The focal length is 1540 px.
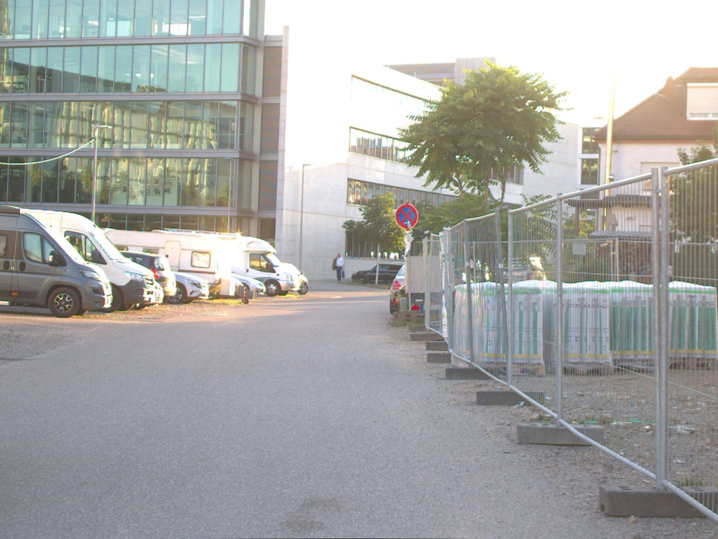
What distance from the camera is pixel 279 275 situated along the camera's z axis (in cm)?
6926

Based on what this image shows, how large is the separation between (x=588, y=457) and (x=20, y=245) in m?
26.6

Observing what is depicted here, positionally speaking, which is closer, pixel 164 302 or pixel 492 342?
pixel 492 342

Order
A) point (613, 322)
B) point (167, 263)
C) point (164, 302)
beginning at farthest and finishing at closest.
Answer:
point (167, 263) > point (164, 302) > point (613, 322)

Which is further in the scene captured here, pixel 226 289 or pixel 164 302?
pixel 226 289

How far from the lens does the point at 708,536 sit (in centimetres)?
846

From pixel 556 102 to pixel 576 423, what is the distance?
2414cm

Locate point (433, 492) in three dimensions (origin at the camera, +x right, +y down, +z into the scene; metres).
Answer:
(0.47, 1.41, 9.76)

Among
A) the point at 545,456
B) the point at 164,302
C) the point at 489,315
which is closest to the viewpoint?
the point at 545,456

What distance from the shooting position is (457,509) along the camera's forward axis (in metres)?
9.17

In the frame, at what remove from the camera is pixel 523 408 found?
616 inches

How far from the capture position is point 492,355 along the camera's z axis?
18472mm

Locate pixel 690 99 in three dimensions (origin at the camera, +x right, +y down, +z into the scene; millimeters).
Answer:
(12264, -6210, 56988)

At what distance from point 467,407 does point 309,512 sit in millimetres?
6778

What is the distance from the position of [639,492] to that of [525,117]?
91.8 ft

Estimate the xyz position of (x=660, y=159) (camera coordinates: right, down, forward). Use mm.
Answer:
(10853, -3918, 55420)

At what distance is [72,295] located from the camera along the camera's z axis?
36.5m

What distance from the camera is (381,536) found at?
8.34m

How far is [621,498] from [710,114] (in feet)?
161

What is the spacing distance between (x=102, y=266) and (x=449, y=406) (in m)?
22.1

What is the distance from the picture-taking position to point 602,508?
30.6 ft

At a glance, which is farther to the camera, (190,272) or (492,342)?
(190,272)

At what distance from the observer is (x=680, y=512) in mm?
8700
